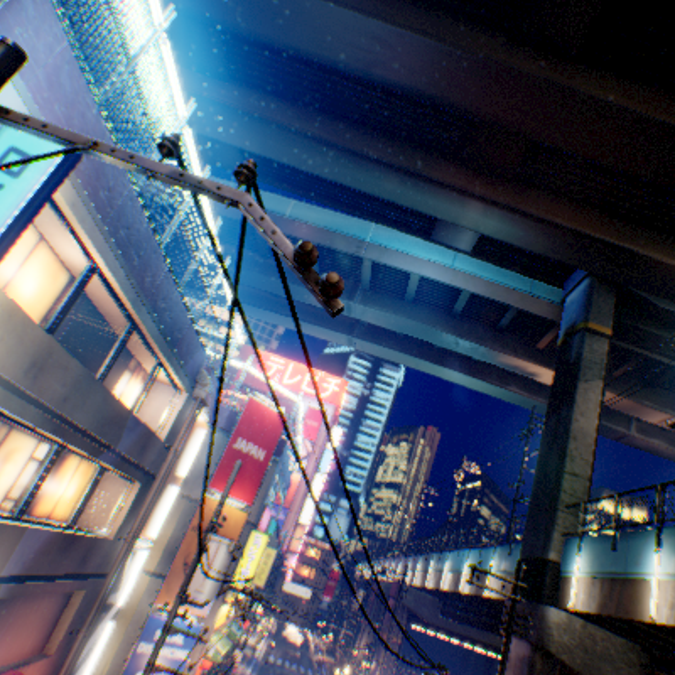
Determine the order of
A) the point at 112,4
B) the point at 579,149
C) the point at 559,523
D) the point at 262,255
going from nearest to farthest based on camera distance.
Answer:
the point at 112,4, the point at 579,149, the point at 559,523, the point at 262,255

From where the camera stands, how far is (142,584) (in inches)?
892

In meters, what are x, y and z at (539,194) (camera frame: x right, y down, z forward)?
(9.47, -6.70, 23.92)

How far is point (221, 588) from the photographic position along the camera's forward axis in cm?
1736

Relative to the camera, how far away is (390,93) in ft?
73.6

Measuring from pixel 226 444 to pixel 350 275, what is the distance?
1481cm

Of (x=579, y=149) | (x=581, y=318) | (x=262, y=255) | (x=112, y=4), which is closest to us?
(x=112, y=4)

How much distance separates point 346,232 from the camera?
33.1 metres

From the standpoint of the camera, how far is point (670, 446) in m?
38.0

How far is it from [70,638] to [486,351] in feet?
85.2

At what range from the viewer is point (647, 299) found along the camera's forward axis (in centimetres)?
2527

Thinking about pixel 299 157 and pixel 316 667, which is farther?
pixel 316 667

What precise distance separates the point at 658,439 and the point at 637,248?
70.4 feet

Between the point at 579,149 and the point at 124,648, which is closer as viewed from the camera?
the point at 579,149

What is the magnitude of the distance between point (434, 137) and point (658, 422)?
2531 cm

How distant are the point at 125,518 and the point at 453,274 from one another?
71.7 feet

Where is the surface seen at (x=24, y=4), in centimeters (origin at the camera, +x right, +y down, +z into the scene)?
(-372, -404, 669)

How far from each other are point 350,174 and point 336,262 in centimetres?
944

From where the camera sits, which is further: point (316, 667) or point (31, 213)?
point (316, 667)

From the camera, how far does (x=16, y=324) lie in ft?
29.2

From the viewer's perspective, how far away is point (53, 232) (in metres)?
10.1

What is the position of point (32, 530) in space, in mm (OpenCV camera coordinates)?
(-6094, 3865, 11971)

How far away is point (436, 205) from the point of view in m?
25.3
